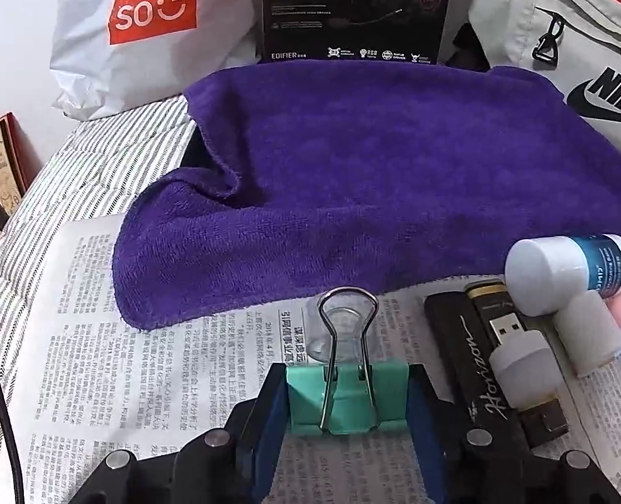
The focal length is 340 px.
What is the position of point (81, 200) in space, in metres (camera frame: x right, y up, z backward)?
(-0.173, 0.043, -0.213)

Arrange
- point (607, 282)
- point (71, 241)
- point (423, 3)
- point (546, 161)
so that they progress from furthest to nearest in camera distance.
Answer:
point (423, 3) → point (546, 161) → point (71, 241) → point (607, 282)

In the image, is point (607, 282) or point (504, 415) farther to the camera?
point (607, 282)

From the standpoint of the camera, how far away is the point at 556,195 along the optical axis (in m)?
0.195

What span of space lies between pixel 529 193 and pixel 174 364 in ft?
0.759

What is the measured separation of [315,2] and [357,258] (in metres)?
0.327

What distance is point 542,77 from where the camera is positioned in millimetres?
268

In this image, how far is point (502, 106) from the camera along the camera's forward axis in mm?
279

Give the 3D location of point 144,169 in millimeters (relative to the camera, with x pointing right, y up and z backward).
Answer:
(-125, 64, -230)

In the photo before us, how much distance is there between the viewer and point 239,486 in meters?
0.060

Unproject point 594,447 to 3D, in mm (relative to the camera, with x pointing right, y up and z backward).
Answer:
(119, -80, -88)

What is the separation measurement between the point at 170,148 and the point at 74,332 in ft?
0.534

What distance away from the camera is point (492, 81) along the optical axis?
27.4cm

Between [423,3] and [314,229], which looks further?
[423,3]

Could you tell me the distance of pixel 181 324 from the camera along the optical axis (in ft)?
0.465

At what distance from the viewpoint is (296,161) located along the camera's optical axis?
21.0 centimetres

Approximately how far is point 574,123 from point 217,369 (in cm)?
35.5

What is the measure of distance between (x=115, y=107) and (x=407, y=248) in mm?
344

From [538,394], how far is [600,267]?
7.5 centimetres

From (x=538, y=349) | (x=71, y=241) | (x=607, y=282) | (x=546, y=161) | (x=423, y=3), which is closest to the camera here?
(x=538, y=349)

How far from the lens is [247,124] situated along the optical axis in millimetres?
242

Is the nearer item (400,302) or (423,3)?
(400,302)

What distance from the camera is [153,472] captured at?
6.4cm
